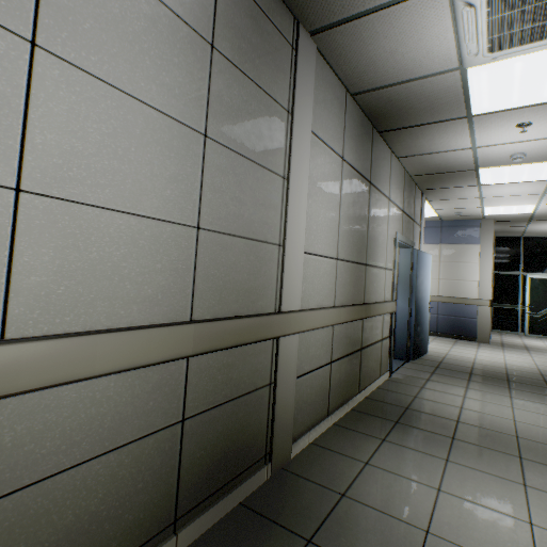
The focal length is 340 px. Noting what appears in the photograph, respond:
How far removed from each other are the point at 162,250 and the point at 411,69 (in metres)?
2.80

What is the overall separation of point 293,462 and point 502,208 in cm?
794

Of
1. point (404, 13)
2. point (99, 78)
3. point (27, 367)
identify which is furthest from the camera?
point (404, 13)

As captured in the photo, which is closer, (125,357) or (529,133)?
(125,357)

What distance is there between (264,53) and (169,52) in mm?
871

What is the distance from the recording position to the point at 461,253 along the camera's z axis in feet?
31.6

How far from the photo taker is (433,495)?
2.42 meters

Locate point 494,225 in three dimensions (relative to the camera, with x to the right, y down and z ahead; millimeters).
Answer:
(6425, -1430, 10195)

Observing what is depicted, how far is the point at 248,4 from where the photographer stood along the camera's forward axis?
1985mm

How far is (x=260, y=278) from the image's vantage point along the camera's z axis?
7.40ft

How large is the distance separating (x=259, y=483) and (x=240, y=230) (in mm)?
1684

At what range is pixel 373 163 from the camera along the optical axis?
4244 millimetres

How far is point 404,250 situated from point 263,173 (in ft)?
16.0

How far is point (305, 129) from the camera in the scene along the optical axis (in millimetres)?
2624

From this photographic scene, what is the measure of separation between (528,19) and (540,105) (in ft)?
5.01

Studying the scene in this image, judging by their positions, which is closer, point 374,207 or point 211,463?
point 211,463

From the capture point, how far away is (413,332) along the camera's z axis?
6358mm

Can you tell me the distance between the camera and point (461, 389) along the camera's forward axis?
492 cm

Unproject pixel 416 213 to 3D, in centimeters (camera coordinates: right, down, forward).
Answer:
(275, -117, 668)

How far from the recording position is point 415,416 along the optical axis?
3.80m

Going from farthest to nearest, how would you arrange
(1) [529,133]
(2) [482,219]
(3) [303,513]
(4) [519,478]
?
(2) [482,219] > (1) [529,133] > (4) [519,478] > (3) [303,513]

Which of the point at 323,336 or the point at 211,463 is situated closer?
the point at 211,463

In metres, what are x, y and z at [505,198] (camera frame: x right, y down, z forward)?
(4.75, -1.55, 7.15)
